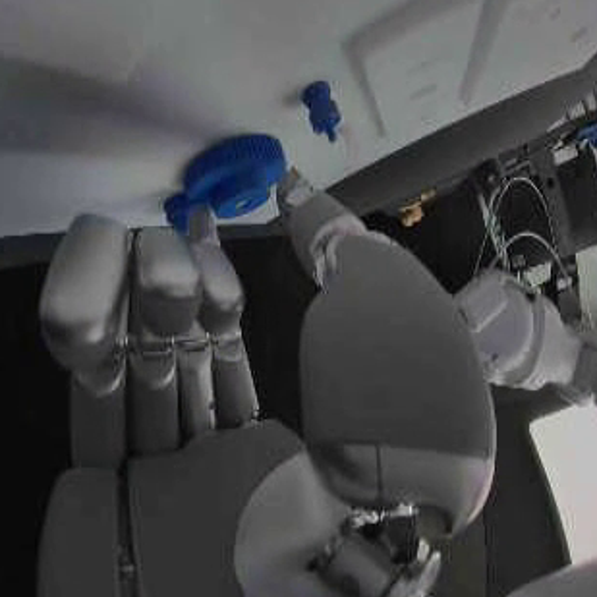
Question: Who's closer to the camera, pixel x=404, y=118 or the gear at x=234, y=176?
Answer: gear at x=234, y=176

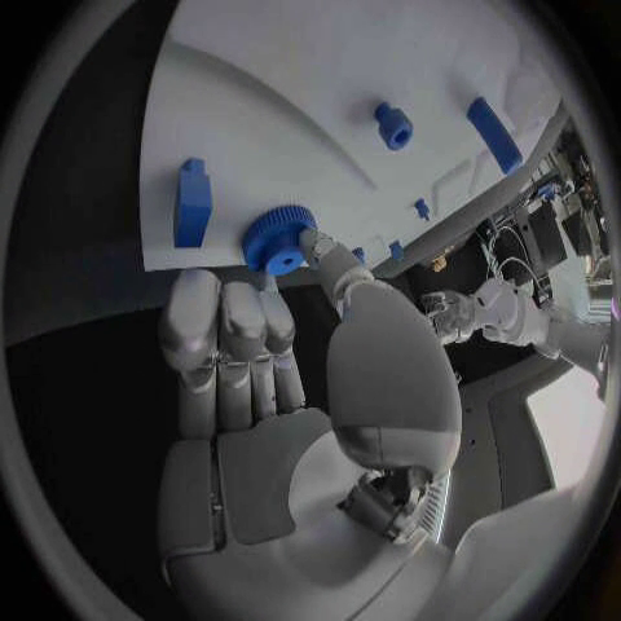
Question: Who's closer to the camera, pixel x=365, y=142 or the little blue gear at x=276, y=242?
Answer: pixel x=365, y=142

